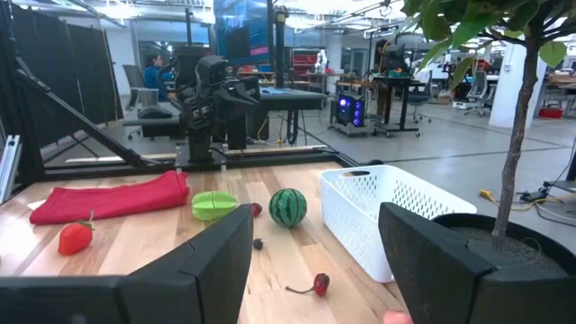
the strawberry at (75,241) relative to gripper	left by 31 centimeters / down by 18 centimeters / forward by 24 centimeters
